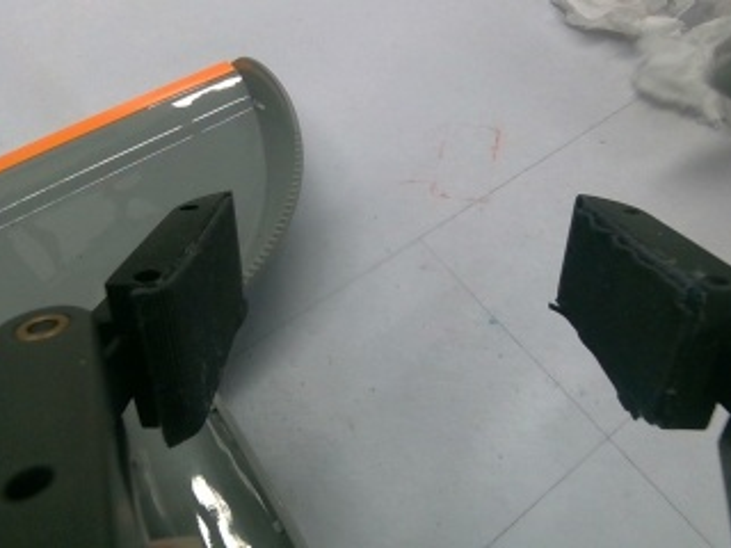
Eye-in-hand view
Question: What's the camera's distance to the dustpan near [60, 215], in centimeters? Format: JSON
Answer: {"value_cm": 20.2}

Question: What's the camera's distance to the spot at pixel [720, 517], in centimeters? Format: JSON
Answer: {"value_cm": 13.6}

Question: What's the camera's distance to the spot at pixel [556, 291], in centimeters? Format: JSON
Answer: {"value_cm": 17.4}

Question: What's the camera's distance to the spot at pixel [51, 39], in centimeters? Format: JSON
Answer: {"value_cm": 26.6}

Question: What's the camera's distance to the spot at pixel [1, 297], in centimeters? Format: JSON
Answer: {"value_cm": 18.3}

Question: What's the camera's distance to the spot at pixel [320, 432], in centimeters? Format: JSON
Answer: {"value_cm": 15.3}

